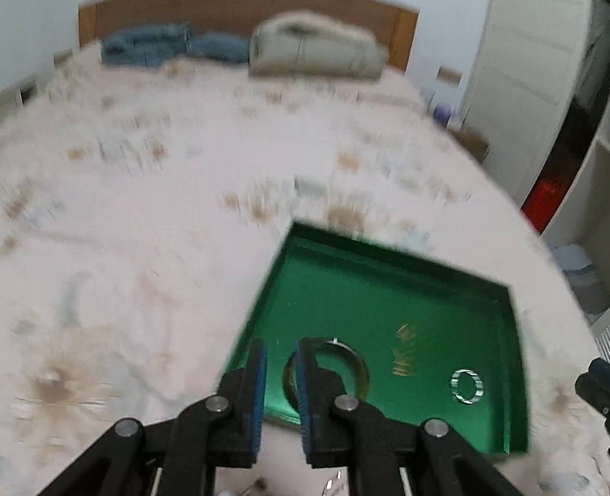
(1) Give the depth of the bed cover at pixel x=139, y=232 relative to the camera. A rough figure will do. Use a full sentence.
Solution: The distance from the camera to the bed cover at pixel x=139, y=232 is 330 mm.
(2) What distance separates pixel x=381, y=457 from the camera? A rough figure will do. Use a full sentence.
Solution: The range from the camera to pixel x=381, y=457 is 52 mm.
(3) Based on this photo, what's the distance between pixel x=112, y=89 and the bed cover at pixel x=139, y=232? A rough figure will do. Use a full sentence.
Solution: A string stretched from pixel x=112, y=89 to the bed cover at pixel x=139, y=232 would measure 961 mm.
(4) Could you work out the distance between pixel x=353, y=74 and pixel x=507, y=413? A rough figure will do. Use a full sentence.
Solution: Measured point to point, pixel x=353, y=74 and pixel x=507, y=413 are 1155 mm apart.
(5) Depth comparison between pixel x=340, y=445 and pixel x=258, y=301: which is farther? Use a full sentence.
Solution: Comparing how far pixel x=340, y=445 and pixel x=258, y=301 are from the camera, the farther is pixel x=258, y=301.
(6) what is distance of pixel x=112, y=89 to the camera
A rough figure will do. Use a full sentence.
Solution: The camera sees pixel x=112, y=89 at a depth of 852 mm.
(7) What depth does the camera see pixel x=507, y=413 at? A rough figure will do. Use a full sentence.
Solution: The depth of pixel x=507, y=413 is 228 mm.
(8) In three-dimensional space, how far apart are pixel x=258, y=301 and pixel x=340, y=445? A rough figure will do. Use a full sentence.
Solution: The distance separating pixel x=258, y=301 and pixel x=340, y=445 is roughly 205 mm.
